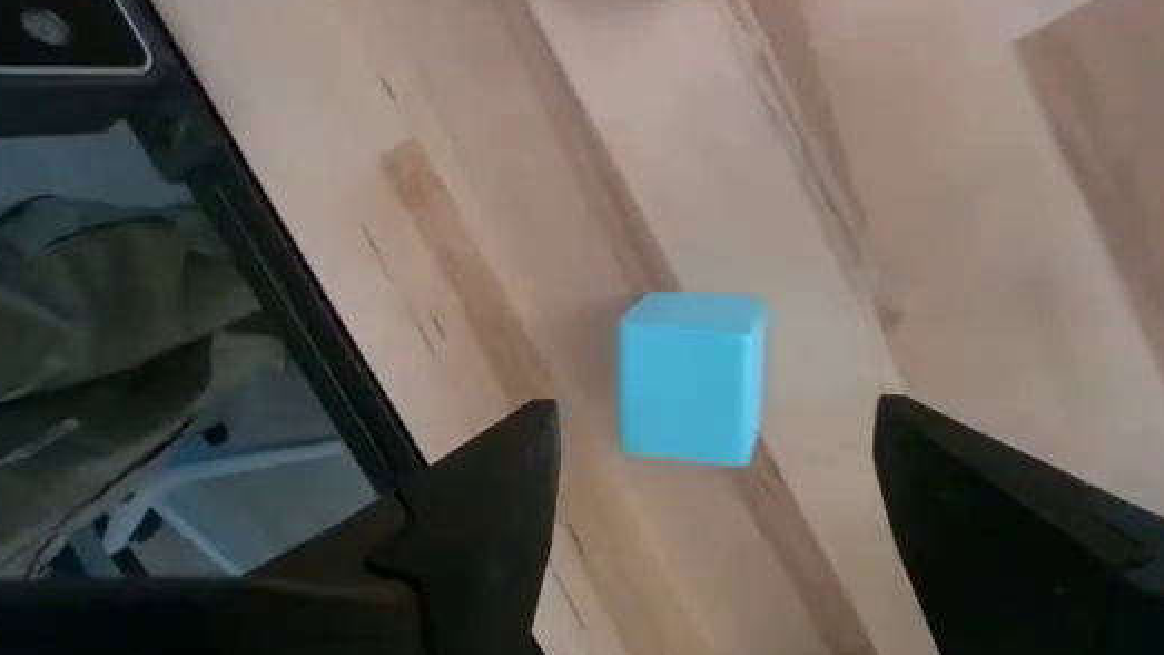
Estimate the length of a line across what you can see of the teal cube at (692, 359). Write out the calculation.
Real size ~ 4.0 cm
Edges: (692, 292), (692, 462)
Size in the image = 462 - 292 = 170 px
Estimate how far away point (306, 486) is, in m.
1.140
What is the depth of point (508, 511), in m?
0.081
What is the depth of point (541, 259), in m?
0.186
